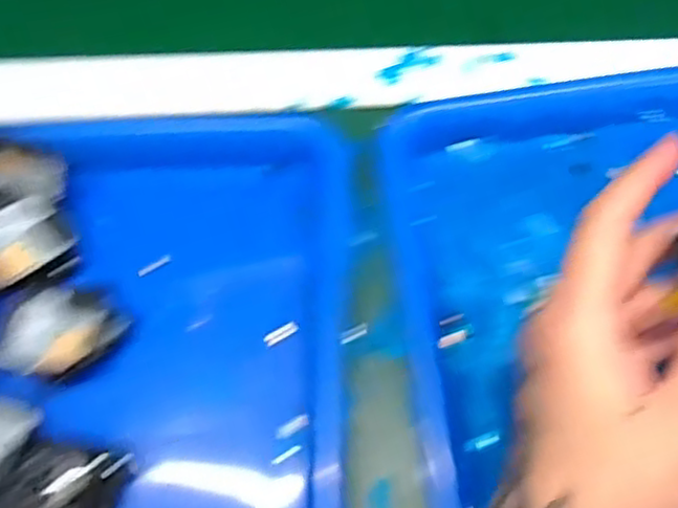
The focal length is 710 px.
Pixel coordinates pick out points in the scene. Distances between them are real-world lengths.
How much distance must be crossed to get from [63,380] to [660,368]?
0.859 feet

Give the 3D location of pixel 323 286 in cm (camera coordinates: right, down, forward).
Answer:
(-0.5, 1.5, 36.2)

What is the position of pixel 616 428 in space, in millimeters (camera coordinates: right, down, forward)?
(89, 55, 221)

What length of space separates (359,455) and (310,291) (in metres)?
0.08

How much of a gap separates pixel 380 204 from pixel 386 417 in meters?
0.10

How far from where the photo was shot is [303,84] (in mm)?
426

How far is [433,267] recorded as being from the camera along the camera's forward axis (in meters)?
0.35

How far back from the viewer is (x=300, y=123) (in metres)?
0.38

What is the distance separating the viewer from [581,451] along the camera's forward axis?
0.22 metres

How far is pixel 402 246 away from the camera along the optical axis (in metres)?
0.36

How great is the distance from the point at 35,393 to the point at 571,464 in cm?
24.7

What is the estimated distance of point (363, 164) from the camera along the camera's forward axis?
0.36 meters

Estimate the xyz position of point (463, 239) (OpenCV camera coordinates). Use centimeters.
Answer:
(6.7, -0.8, 36.5)

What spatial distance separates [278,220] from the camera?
36.9 cm

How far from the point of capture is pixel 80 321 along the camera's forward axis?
0.36m

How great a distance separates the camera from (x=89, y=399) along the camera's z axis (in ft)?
1.17
